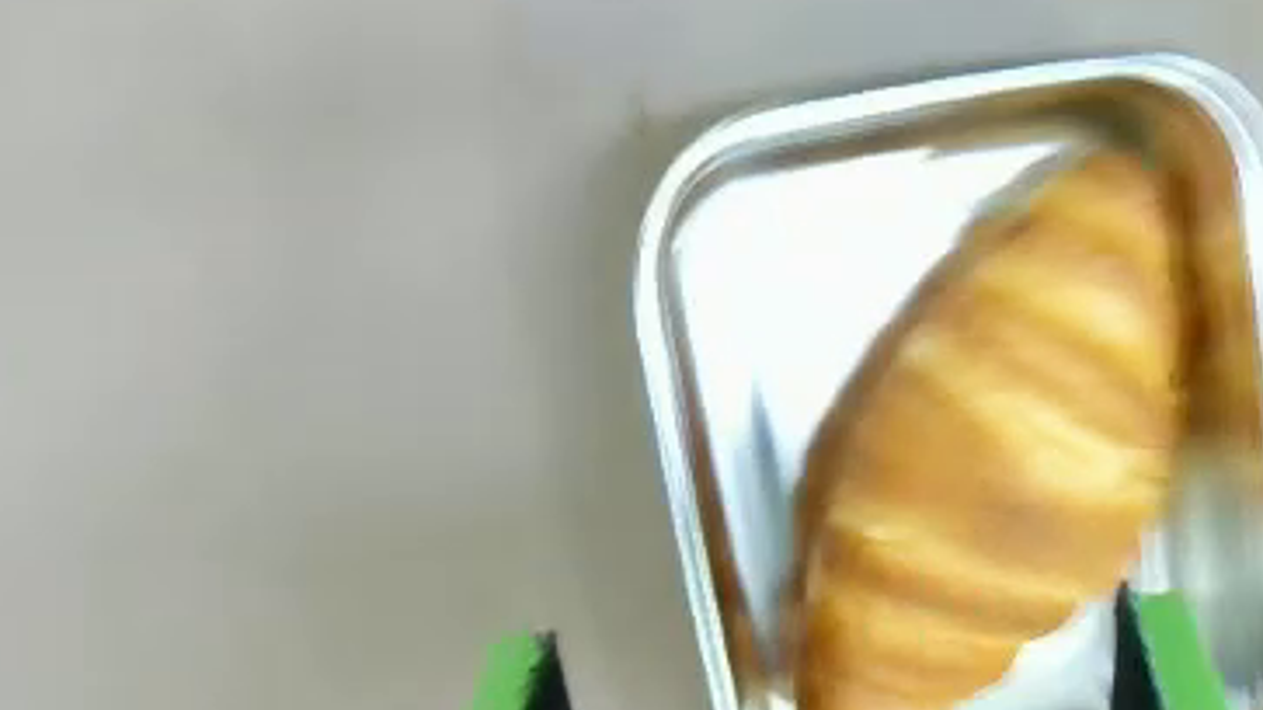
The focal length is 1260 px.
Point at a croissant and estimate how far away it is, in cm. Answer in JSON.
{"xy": [1000, 440], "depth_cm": 25.0}
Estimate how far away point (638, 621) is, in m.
0.283
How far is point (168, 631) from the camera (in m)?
0.260
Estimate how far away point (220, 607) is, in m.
0.262
